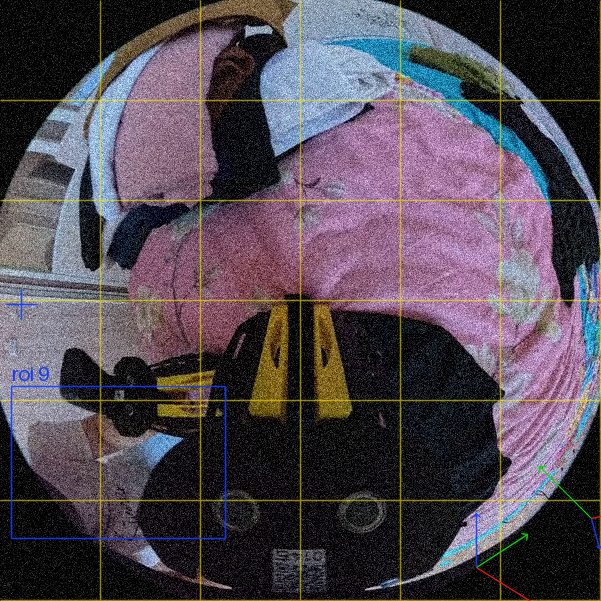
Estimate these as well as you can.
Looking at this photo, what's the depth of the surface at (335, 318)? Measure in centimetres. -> Around 10.4 cm
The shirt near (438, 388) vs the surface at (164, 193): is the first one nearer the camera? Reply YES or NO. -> NO
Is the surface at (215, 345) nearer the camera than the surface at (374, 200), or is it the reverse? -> The surface at (374, 200)
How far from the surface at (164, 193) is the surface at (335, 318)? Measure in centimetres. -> Around 14.8 cm
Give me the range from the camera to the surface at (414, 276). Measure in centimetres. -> Around 12.1 cm
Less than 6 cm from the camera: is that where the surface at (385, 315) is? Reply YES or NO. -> NO
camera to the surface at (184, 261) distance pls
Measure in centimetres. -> Around 19.4 cm
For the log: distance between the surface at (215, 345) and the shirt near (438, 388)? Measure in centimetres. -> Around 21.8 cm
